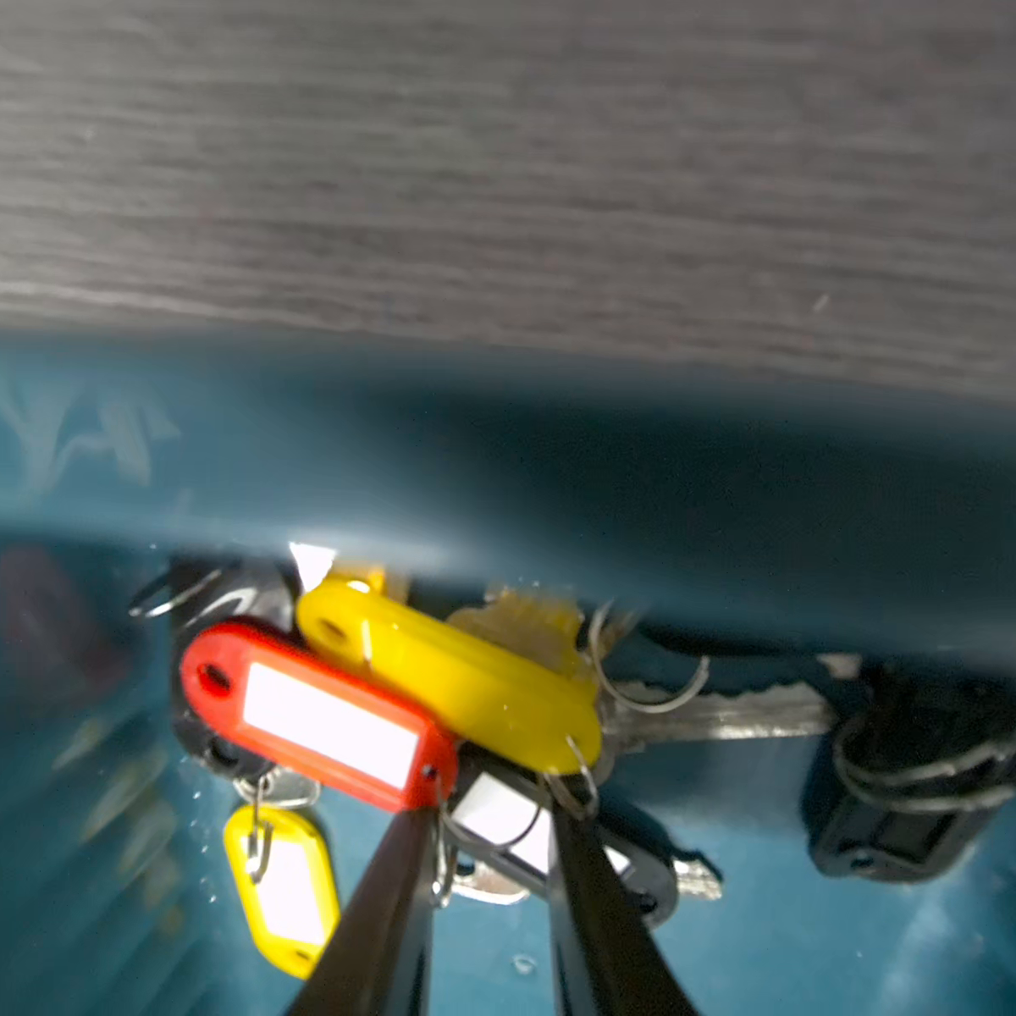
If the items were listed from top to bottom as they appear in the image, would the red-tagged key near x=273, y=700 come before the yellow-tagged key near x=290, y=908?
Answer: Yes
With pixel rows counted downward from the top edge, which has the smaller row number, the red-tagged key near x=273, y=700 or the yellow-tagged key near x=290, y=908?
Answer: The red-tagged key
